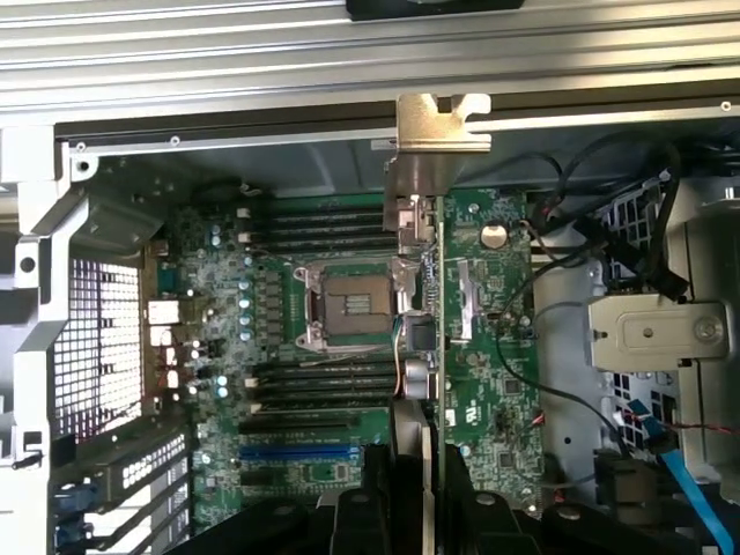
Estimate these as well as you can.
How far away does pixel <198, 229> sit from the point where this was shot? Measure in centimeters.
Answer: 38.3 cm
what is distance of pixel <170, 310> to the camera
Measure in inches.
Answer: 13.8 in
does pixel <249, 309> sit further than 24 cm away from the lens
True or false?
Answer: true
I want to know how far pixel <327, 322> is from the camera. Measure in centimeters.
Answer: 37.1 cm
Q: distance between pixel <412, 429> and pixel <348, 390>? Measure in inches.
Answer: 9.9 in
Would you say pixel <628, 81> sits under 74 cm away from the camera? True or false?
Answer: true
